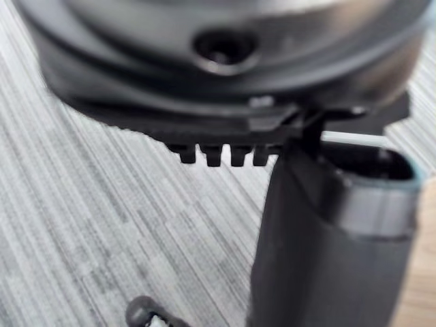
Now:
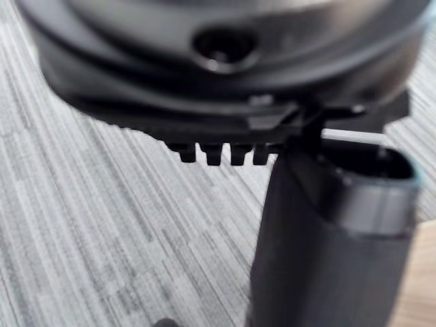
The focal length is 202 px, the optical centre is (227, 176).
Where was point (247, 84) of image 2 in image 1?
moved
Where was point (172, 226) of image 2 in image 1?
[148, 206]
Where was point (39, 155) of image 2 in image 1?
[2, 135]
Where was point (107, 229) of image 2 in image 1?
[78, 211]
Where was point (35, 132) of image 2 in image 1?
out of view
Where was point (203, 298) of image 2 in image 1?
[180, 275]
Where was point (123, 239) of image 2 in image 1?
[96, 220]
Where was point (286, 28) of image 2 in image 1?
on the gripper
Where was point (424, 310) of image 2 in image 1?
hidden
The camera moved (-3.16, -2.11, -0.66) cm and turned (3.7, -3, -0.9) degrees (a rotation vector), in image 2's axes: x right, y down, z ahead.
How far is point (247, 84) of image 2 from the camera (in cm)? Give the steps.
In image 1: it moved, so can't triangulate
Depth ≈ 4.3 cm
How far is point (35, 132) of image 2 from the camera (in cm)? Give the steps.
In image 1: out of view, so can't triangulate
Depth ≈ 53.3 cm
